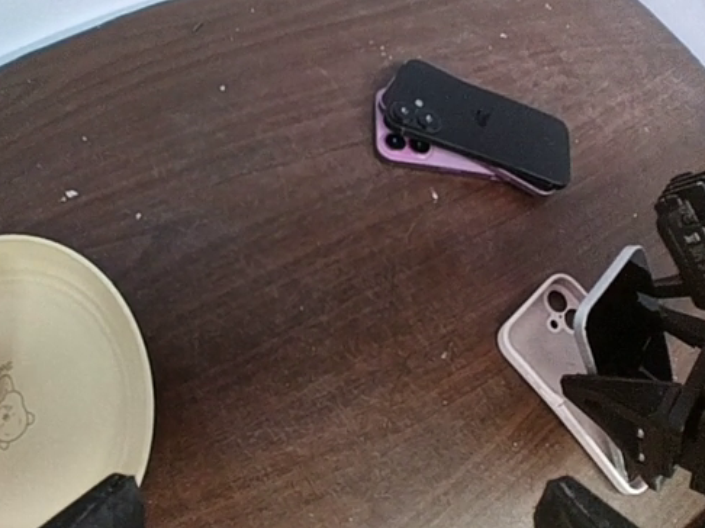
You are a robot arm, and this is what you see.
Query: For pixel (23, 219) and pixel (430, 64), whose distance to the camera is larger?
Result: Pixel (430, 64) is further.
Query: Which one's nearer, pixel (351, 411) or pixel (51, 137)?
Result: Closer: pixel (351, 411)
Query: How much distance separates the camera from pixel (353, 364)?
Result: 27.7 centimeters, roughly.
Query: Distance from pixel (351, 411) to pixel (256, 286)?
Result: Somewhere around 9.2 centimeters.
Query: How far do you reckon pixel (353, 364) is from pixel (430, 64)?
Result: 26.7 centimeters
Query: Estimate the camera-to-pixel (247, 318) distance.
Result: Roughly 27.8 centimeters.
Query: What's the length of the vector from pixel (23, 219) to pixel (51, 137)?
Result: About 7.1 centimeters.
